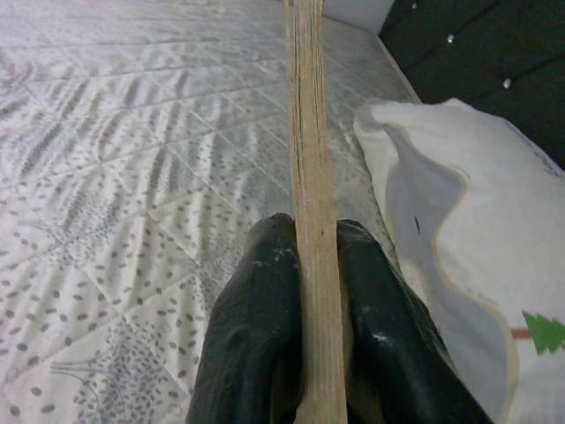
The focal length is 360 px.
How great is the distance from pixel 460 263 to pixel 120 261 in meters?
0.39

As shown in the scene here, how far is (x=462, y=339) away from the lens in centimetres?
39.1

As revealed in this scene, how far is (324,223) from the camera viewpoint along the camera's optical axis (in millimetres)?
73

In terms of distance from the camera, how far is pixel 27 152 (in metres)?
0.44

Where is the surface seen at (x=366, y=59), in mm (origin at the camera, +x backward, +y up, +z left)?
(-1117, 475, -251)

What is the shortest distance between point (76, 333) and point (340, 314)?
0.34 metres

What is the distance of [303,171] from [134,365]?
31.3cm

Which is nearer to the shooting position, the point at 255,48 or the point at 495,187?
the point at 495,187

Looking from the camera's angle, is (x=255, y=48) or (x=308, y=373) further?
(x=255, y=48)

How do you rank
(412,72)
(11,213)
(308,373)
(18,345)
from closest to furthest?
(308,373), (18,345), (11,213), (412,72)

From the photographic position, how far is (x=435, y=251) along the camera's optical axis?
1.487ft

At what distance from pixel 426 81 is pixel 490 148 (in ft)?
1.89

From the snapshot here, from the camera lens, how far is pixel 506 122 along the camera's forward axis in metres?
0.62

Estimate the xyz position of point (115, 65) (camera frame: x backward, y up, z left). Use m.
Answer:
(-0.634, 0.259, 0.302)

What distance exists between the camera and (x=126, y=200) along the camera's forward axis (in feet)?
1.45

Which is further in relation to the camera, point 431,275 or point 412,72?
point 412,72

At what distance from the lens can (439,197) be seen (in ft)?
1.59

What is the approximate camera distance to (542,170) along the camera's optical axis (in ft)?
1.65

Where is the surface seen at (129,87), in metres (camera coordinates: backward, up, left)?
(-0.604, 0.211, 0.264)

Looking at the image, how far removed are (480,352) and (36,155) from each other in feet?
1.83

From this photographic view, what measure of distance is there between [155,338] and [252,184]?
267 mm

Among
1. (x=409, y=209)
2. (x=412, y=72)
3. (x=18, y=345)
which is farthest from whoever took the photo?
(x=412, y=72)

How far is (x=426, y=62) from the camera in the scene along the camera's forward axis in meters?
1.03
